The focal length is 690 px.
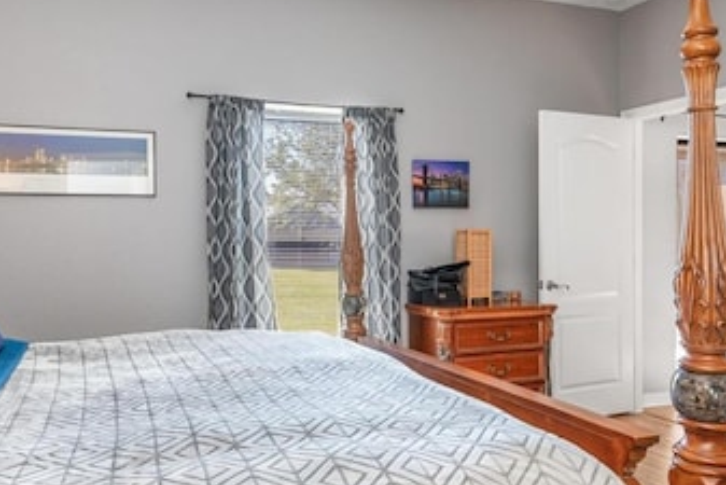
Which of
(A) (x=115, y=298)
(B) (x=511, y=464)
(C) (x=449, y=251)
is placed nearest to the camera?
(B) (x=511, y=464)

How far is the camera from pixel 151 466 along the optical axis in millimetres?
1304

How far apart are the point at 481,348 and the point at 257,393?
2340 mm

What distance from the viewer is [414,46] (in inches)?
172

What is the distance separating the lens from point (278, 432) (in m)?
1.53

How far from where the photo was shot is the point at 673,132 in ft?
16.5

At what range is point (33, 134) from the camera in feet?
11.3

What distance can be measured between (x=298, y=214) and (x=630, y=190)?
232 cm

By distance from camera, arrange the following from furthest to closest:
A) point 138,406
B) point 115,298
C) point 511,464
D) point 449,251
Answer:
1. point 449,251
2. point 115,298
3. point 138,406
4. point 511,464

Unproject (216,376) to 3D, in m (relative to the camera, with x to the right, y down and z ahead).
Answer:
(-0.46, 0.41, 2.12)

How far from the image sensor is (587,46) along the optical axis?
193 inches

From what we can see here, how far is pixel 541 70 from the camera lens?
15.6 feet

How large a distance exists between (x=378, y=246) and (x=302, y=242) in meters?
0.46

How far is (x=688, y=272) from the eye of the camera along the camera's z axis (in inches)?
59.9

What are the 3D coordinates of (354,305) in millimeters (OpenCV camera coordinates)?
(-44, 291, 3199)

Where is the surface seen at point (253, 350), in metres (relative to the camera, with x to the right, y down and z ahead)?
(-0.41, 0.40, 2.51)

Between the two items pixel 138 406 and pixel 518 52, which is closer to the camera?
pixel 138 406

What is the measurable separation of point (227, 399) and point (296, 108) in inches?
100

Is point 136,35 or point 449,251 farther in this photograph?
point 449,251

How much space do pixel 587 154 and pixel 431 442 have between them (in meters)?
3.60

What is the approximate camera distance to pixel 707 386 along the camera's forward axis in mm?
1480

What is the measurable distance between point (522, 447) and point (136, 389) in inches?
44.8

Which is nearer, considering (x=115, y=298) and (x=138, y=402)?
(x=138, y=402)
